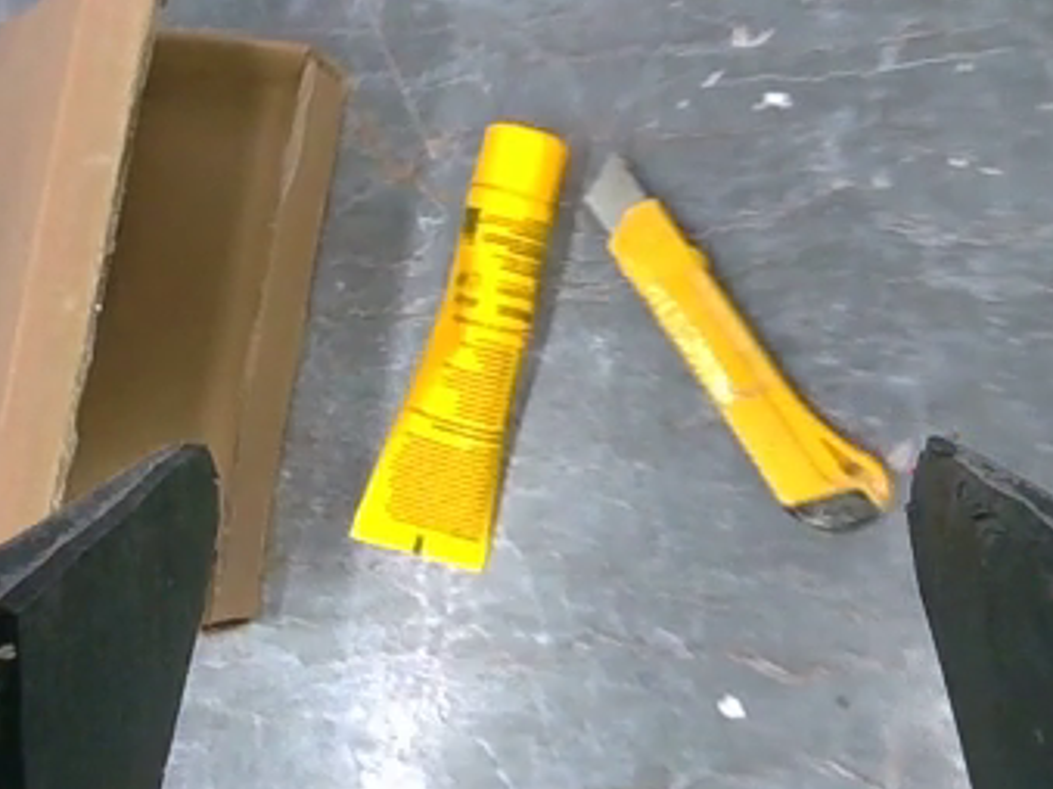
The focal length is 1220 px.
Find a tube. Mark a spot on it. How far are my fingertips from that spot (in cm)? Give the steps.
Where the fingertips would meet: pixel (560, 477), depth ≈ 14.9 cm
Tube: pixel (483, 327), depth ≈ 40.0 cm
Forward = object depth - fingertip depth = 40.0 - 14.9 = 25.1 cm
Right of the fingertips ≈ -2.9 cm
Down from the fingertips ≈ -1.8 cm
Distance = sqrt(forward^2 + right^2 + down^2) = sqrt(25.1^2 + (-2.9)^2 + (-1.8)^2) = 25.3 cm
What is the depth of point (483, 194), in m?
0.404
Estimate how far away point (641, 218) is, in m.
0.409
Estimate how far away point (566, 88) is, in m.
0.432
